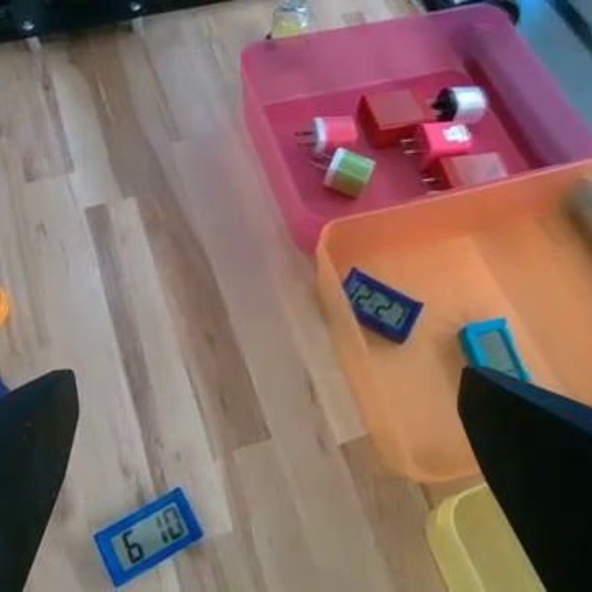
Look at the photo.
Measured from the fingertips, the blue clock at 158,531 is 272 millimetres away.
